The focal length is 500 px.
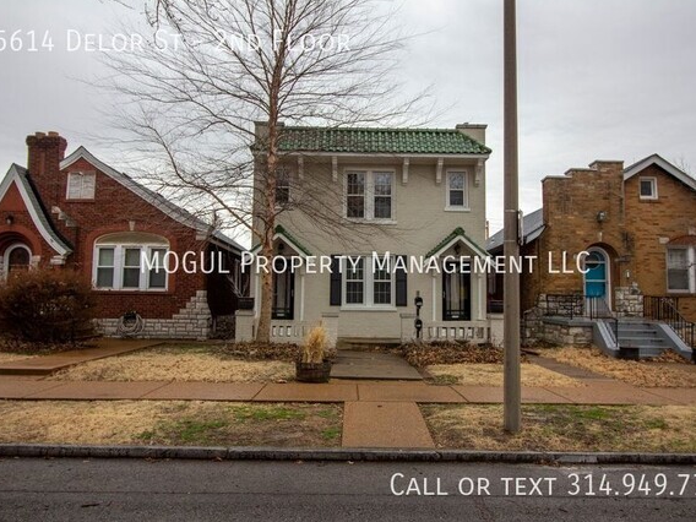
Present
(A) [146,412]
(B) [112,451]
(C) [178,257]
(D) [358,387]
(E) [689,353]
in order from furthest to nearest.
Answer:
(C) [178,257] > (E) [689,353] > (D) [358,387] > (A) [146,412] > (B) [112,451]

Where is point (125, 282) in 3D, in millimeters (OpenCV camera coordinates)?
(-7704, 742, 17758)

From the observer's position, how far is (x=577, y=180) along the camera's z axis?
17.8 meters

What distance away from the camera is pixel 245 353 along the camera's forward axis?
1248 centimetres

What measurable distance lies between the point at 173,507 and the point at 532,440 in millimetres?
4065

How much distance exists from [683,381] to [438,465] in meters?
7.54

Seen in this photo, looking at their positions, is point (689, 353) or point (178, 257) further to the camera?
point (178, 257)

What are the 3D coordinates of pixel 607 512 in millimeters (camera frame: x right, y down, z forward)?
(2246, 2181, 4300)

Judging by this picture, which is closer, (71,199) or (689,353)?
(689,353)

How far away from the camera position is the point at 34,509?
429cm

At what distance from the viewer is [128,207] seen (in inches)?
691

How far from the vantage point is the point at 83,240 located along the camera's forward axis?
17787 mm

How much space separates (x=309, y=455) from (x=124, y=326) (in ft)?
44.9

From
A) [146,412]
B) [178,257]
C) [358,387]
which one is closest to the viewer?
[146,412]

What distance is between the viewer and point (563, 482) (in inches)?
197

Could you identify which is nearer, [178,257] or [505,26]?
[505,26]

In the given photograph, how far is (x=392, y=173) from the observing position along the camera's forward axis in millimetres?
17205

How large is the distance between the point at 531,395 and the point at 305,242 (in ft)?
32.6

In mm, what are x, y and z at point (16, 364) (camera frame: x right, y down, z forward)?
(-6708, 2097, 10443)

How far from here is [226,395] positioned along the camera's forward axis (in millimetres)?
8250

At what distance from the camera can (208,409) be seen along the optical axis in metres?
7.31

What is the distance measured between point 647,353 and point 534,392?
744 centimetres

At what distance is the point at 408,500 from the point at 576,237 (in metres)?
15.5
